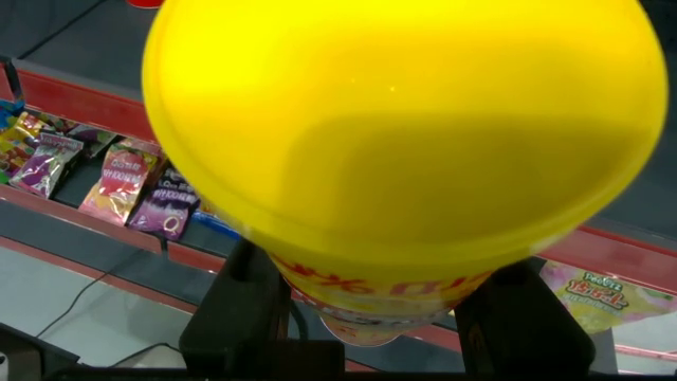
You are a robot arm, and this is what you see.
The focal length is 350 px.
From the lens, pixel (x=79, y=253) is about 109.4 cm away.
Of pixel (x=72, y=193) and pixel (x=63, y=95), the camera is closer to pixel (x=63, y=95).
Out of pixel (x=106, y=214) and pixel (x=116, y=62), closest to the camera is pixel (x=116, y=62).
From where the picture was taken, pixel (x=158, y=284) is about 105.3 cm away.
From the viewpoint of this photo, pixel (x=62, y=311) is 107.1 cm away.
